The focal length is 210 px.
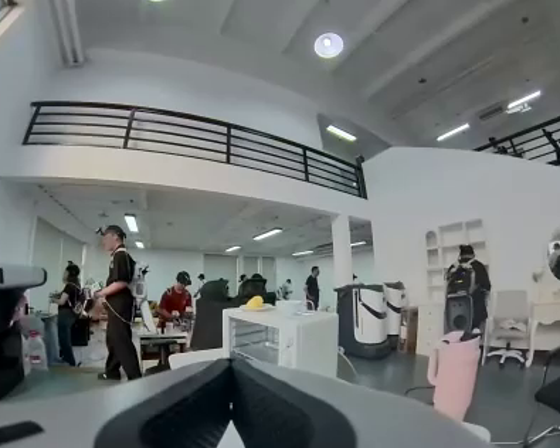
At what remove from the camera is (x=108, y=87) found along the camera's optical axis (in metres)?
2.564

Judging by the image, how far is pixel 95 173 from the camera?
2118 mm

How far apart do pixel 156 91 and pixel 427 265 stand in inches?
211.30

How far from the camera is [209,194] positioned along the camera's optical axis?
302.1cm

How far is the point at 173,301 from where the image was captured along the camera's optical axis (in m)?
2.513

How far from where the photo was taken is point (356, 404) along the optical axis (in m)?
0.055

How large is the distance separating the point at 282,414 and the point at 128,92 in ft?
14.111

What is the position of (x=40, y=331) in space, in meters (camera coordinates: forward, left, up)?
(1.533, 3.260, -1.422)

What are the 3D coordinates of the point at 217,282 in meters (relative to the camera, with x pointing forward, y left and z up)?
(1.666, 0.510, -0.489)

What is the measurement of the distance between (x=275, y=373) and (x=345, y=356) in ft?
11.625

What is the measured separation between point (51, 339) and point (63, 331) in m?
0.274

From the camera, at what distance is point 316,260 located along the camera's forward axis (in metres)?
6.317

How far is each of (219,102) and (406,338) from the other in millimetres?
5098

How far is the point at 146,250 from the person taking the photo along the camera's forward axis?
5.435m

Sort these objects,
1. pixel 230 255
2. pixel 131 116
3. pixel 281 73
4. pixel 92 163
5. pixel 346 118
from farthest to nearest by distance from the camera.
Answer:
pixel 230 255 > pixel 346 118 > pixel 281 73 > pixel 131 116 > pixel 92 163

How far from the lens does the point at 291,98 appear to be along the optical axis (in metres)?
4.601

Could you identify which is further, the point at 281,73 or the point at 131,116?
the point at 281,73

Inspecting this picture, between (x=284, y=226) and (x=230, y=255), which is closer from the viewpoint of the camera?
(x=284, y=226)

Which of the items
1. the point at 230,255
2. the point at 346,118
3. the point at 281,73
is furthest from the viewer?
the point at 230,255

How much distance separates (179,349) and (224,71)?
16.342 ft

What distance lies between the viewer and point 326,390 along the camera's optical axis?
65 millimetres

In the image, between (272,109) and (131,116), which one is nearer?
(131,116)

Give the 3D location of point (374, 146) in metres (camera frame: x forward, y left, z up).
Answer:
(5.835, -2.656, 2.140)
